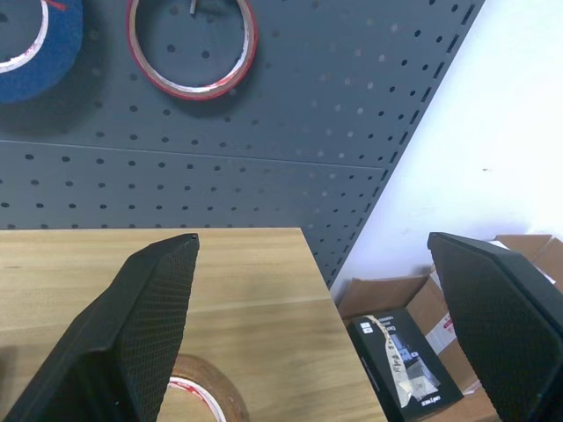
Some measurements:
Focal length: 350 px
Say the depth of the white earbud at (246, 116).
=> Not visible
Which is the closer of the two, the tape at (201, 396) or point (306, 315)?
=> The tape at (201, 396)
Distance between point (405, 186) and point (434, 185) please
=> 5.8 centimetres
